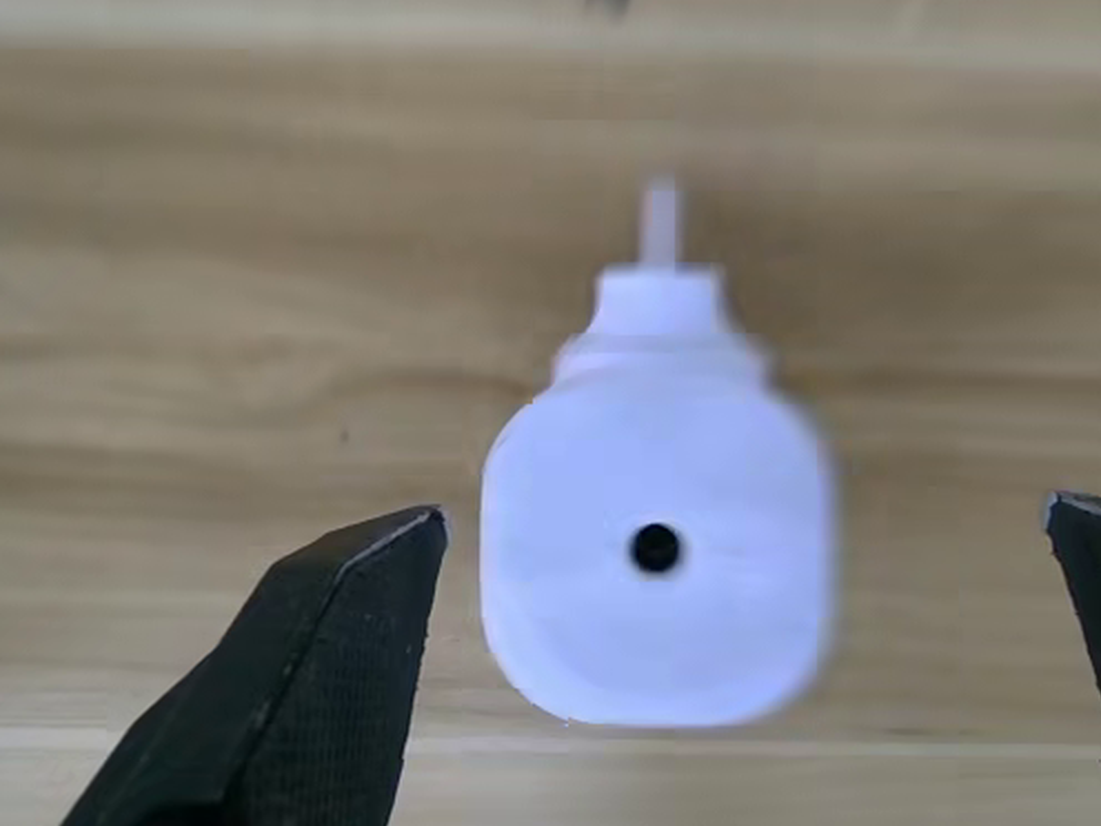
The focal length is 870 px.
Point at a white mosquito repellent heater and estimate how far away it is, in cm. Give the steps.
Position in the image: (662, 522)
Edge pixels: (489, 456), (824, 456)
Apparent size = 824 - 489 = 335 px
True size ≈ 5.0 cm
Distance = focal length × true size / apparent size = 870 × 5.0 / 335 = 13.0 cm
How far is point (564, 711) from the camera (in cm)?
12.7
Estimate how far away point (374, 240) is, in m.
0.173
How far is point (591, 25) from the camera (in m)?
0.173
